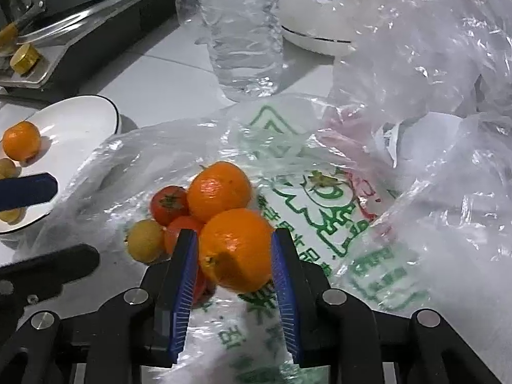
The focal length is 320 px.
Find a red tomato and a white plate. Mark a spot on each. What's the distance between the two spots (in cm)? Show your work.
Red tomato: pixel (168, 204), depth ~ 19.1 cm
White plate: pixel (77, 125), depth ~ 30.7 cm
Difference in the image plane ~ 14.0 cm
Depth difference = 30.7 - 19.1 = 11.6 cm
Total distance = sqrt(difference in the image plane**2 + depth difference**2) = sqrt(14.0**2 + 11.6**2) = 18.2 cm
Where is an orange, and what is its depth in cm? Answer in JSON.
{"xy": [236, 240], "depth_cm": 14.8}
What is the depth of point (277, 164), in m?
0.214
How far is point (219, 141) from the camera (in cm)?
21.6
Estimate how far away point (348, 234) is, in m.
0.179
